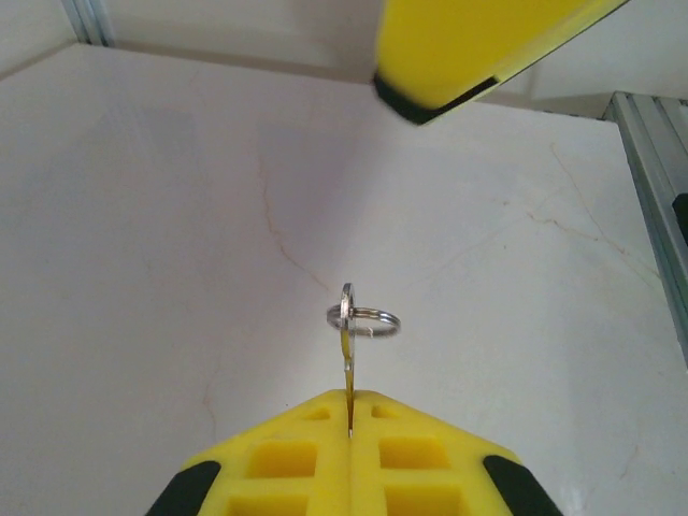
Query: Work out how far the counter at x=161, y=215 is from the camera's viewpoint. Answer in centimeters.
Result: About 34.0 cm.
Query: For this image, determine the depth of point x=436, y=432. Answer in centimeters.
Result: Roughly 7.1 cm from the viewpoint.
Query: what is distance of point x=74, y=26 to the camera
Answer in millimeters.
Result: 598 mm.
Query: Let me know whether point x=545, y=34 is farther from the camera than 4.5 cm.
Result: yes
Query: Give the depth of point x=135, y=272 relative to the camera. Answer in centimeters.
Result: About 29.8 cm.
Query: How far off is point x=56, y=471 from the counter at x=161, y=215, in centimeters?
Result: ~19.3 cm
